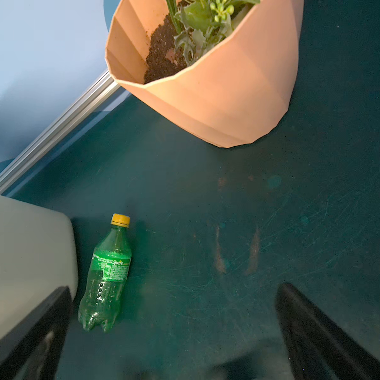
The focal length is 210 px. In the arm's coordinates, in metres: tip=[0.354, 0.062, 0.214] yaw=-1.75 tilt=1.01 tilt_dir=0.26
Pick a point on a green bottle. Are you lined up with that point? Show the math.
Green bottle: at (106, 276)
Spot straight below the gripper: (262, 280)
Error right in the picture ≈ -0.208 m
Error up in the picture ≈ 0.004 m
Picture right, in the arm's axes = (cos(yaw), sin(yaw)) = (cos(-1.75), sin(-1.75)) = (-0.178, -0.984)
Picture up, in the arm's axes = (-sin(yaw), cos(yaw)) = (0.984, -0.178)
Move = error right × picture right + error up × picture up = -0.208 × (-0.178, -0.984) + 0.004 × (0.984, -0.178) = (0.041, 0.204) m
Target = tip + move = (0.354, 0.062) + (0.041, 0.204) = (0.395, 0.266) m
Distance to move = √(0.041² + 0.204²) = 0.208 m
Lined up (within 0.02 m)? 0.208 ≥ 0.02, so no
